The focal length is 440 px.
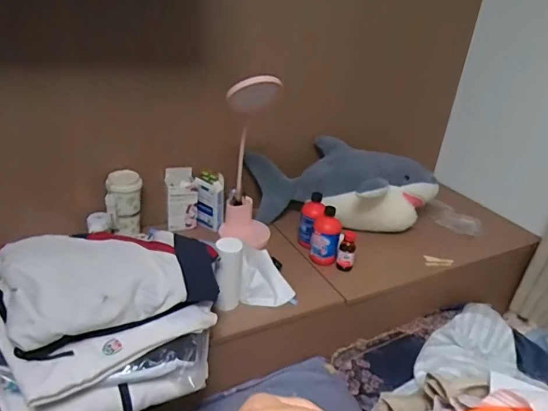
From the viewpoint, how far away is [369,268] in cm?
117.3

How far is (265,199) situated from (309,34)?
0.747 metres

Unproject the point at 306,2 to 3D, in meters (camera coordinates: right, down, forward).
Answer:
(0.119, -0.743, 1.603)

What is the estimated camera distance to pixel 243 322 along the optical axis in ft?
3.219

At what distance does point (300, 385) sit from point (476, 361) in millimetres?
450

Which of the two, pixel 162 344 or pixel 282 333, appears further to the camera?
pixel 282 333

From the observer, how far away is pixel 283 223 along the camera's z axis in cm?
130.8

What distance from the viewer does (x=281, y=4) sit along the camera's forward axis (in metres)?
1.535

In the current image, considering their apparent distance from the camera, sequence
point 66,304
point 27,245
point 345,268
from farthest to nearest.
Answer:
point 345,268
point 27,245
point 66,304

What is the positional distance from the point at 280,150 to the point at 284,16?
0.493 metres

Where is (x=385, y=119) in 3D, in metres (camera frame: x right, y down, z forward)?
(0.489, -0.375, 1.914)

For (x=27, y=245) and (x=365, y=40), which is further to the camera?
(x=365, y=40)

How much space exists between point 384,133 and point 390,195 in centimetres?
74.7

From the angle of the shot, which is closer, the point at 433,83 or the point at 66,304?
the point at 66,304

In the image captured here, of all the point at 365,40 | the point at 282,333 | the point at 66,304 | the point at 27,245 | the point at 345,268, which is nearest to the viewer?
the point at 66,304

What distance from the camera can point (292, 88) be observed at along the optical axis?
166.6 cm

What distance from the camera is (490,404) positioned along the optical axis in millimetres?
759

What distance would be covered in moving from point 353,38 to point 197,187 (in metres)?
0.991

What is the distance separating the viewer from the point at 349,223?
1245mm

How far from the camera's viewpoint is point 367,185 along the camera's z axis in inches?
46.11

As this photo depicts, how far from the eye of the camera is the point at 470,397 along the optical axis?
0.781 m

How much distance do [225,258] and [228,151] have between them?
604 mm

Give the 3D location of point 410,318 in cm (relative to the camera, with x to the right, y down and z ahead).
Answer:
(38.2, 31.6, 122.7)
